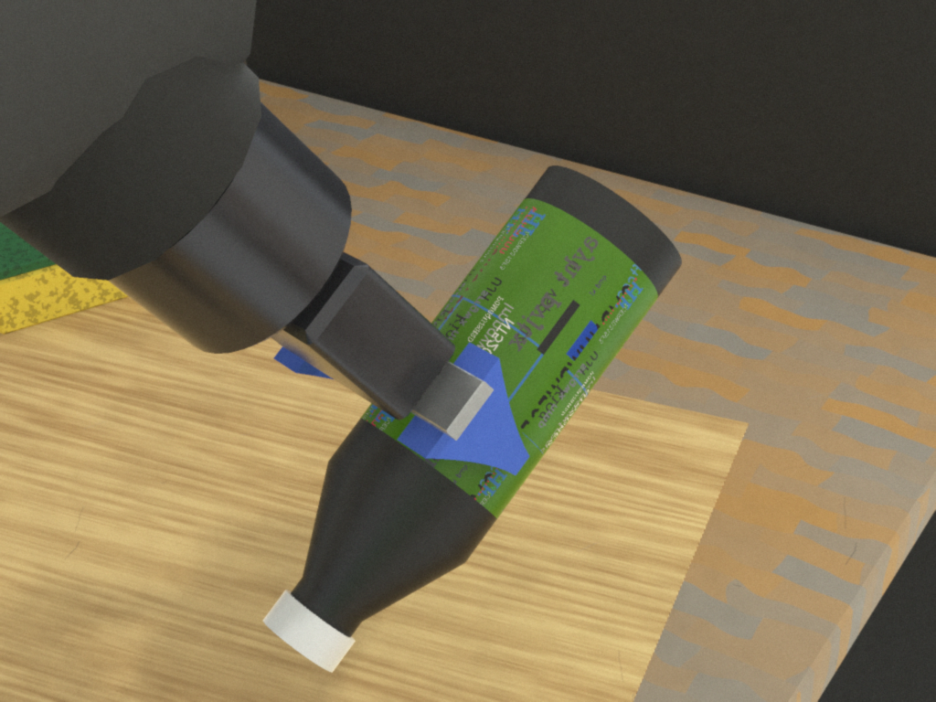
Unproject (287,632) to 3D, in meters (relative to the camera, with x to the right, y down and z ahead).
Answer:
(-0.061, 0.095, 0.513)

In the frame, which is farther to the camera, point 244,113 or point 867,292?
point 867,292

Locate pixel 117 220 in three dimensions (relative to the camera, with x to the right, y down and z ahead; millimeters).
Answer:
(-92, -34, 398)

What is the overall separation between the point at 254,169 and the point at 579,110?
1.926 feet

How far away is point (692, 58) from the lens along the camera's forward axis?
0.921m

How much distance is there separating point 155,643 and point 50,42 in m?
0.313

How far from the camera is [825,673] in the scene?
61.3cm

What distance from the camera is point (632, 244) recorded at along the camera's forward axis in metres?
0.521

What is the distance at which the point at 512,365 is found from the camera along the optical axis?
1.678 ft

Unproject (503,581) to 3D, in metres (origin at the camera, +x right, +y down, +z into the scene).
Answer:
(0.015, 0.096, 0.633)

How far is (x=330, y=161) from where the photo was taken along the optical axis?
988 mm

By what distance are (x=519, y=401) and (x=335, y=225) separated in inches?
4.08

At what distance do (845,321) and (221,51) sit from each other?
1.619 feet

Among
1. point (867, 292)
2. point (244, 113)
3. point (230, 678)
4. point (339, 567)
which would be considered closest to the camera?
point (244, 113)

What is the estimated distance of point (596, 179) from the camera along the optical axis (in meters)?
0.967

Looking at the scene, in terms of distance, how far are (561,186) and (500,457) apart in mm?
99

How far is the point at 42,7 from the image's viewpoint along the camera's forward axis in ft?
1.139

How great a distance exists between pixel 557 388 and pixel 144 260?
164 mm

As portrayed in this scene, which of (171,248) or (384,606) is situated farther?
(384,606)

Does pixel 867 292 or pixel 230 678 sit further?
pixel 867 292

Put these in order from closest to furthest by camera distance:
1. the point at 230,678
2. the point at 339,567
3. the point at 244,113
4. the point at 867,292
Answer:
the point at 244,113, the point at 339,567, the point at 230,678, the point at 867,292

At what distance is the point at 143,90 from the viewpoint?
1.264ft

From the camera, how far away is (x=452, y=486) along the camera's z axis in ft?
1.665
